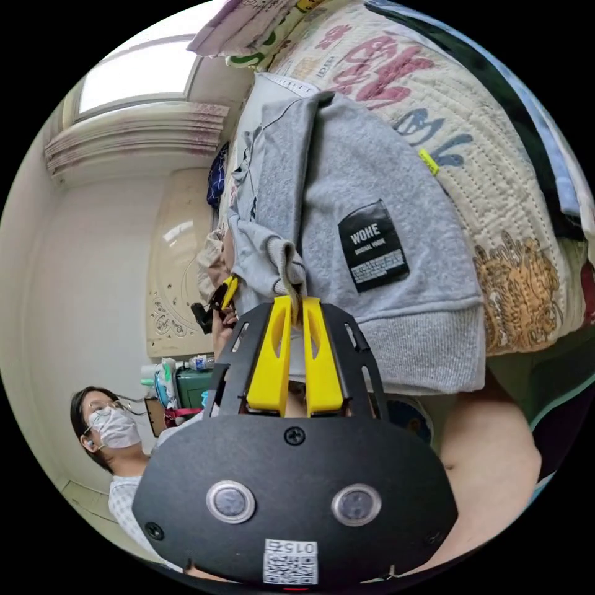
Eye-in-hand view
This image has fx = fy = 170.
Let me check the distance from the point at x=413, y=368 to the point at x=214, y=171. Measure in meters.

2.56 metres

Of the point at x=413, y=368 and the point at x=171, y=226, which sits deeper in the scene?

the point at x=171, y=226

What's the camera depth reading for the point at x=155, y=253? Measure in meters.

1.62 metres

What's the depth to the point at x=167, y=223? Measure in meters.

1.73 metres

